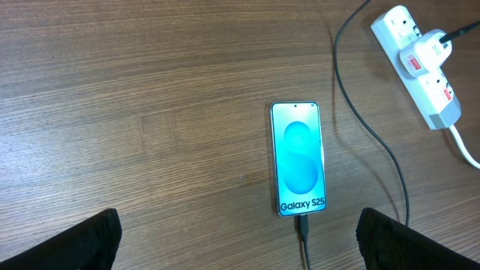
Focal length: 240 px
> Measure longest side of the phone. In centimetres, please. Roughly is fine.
15 cm
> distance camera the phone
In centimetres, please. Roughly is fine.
32 cm
